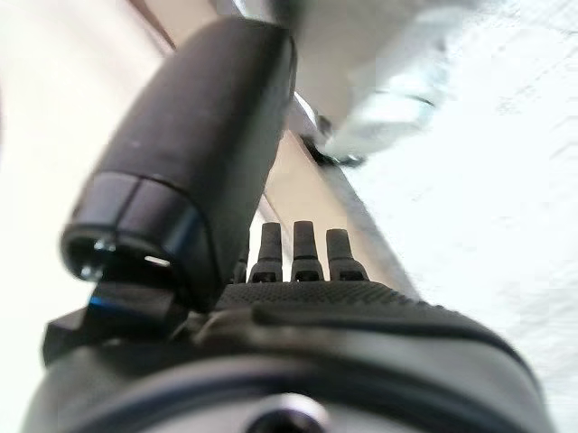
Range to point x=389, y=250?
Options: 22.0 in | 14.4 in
22.0 in
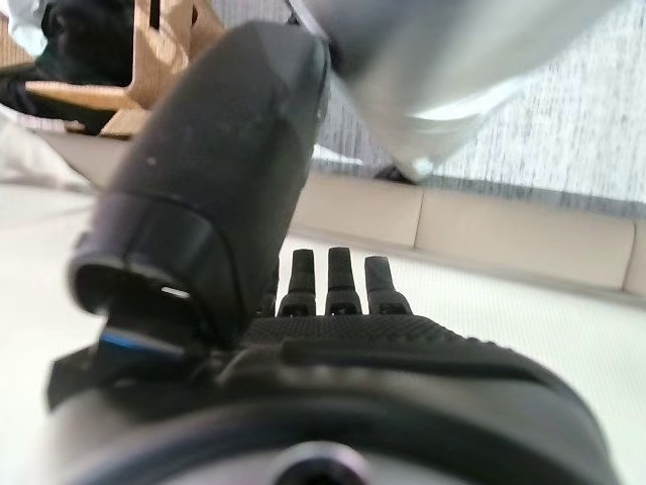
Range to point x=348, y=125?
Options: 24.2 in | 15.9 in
24.2 in
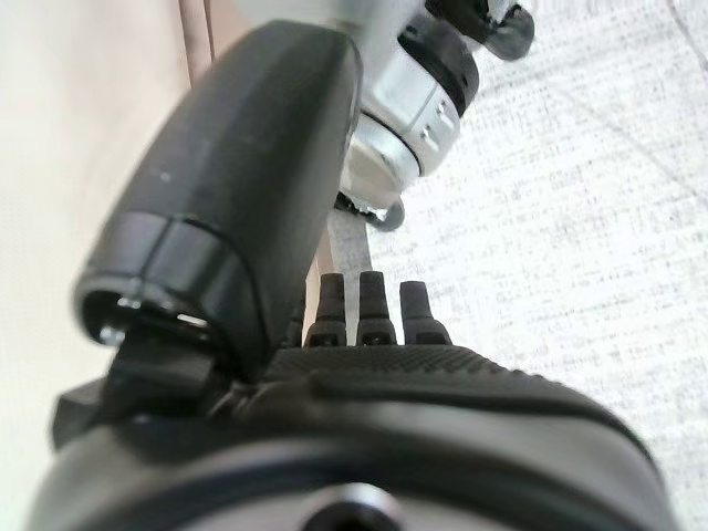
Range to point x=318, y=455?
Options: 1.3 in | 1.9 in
1.9 in
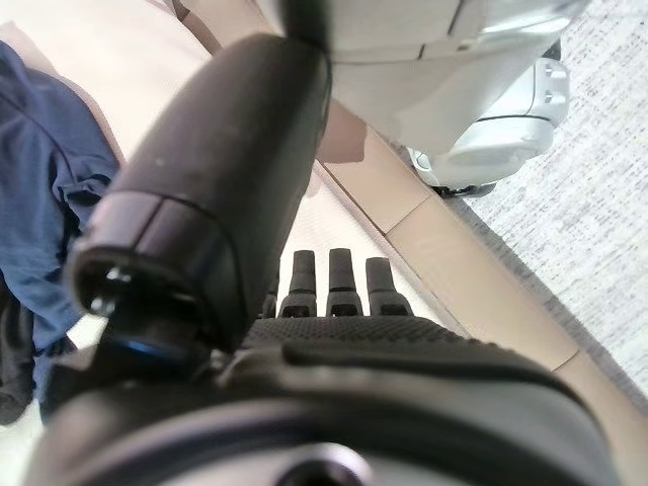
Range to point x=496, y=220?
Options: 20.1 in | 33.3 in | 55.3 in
20.1 in
